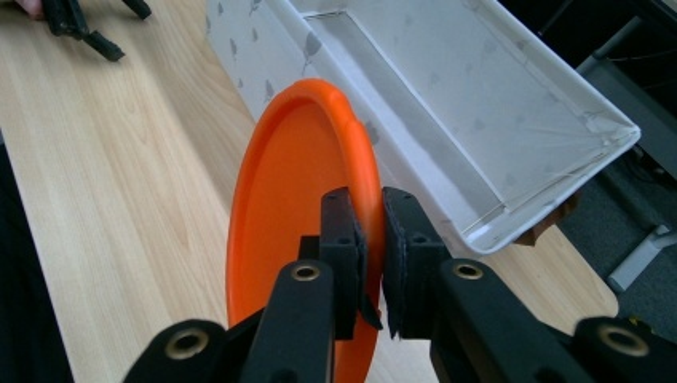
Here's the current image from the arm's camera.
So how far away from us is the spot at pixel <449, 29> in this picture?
19.0 in.

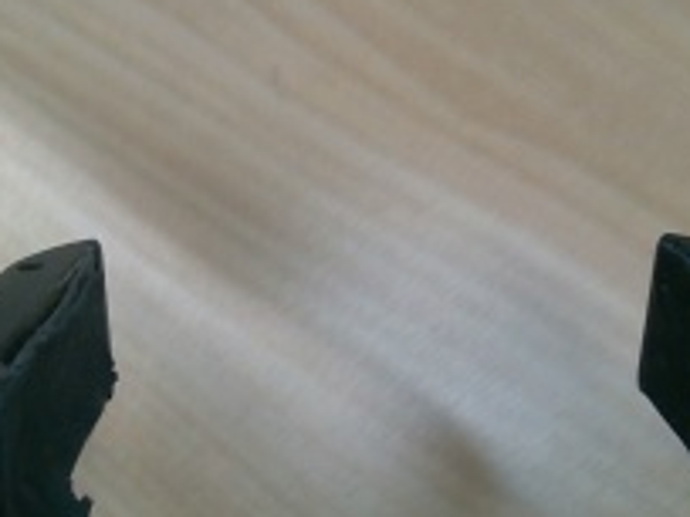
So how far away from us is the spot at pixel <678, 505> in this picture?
5.2 in.

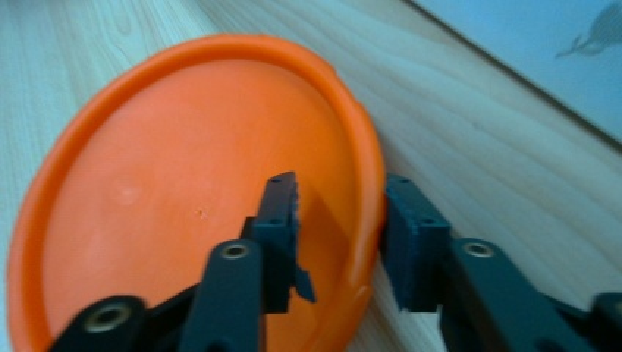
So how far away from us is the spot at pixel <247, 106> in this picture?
5.2 in.

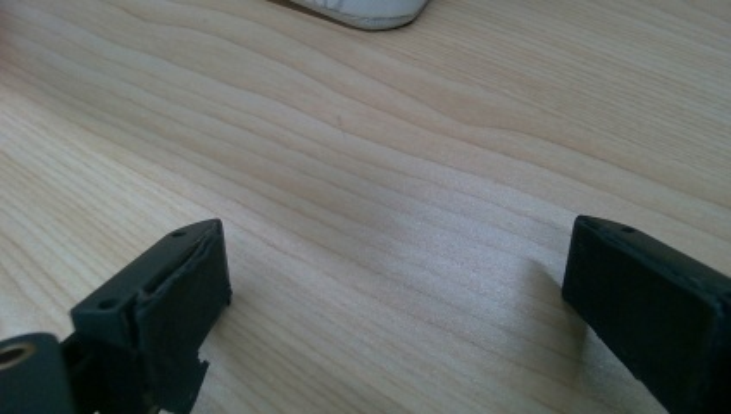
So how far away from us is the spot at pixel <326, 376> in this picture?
3.6 in.

